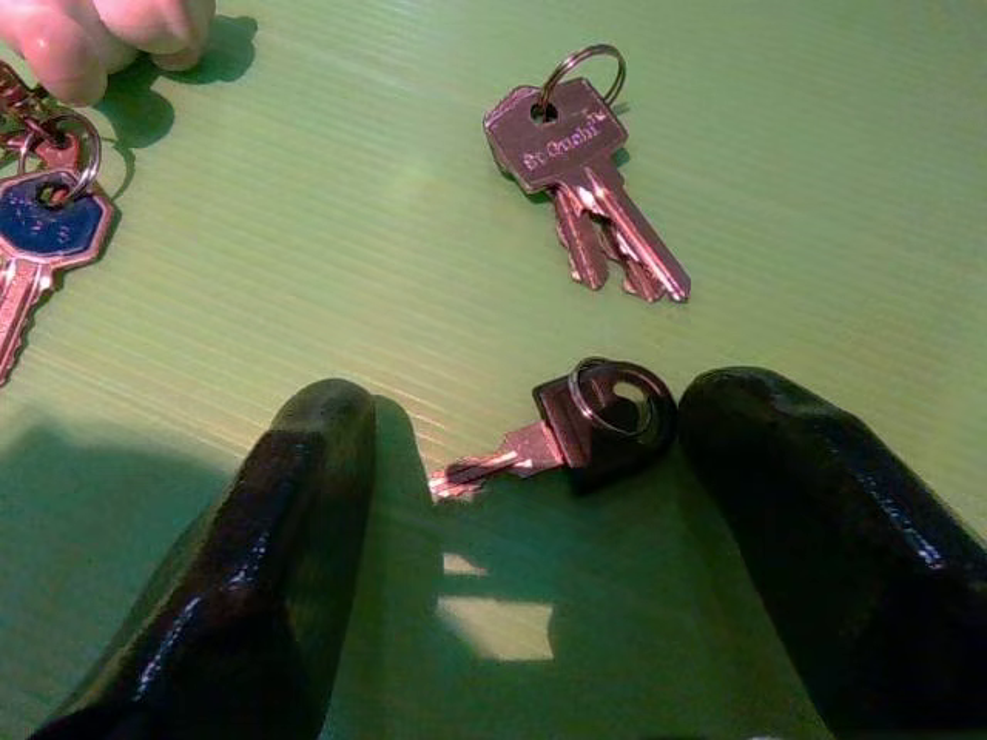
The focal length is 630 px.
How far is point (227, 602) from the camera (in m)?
0.057
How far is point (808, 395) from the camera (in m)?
0.084
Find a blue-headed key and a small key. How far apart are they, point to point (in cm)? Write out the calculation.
Blue-headed key: at (50, 232), depth ≈ 11.7 cm
Small key: at (560, 150), depth ≈ 11.9 cm
Offset across the image ≈ 9.7 cm
Depth offset = 11.9 − 11.7 = 0.2 cm
Distance = √(offset across the image² + depth offset²) = √(9.7² + 0.2²) = 9.7 cm
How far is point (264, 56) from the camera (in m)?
0.134
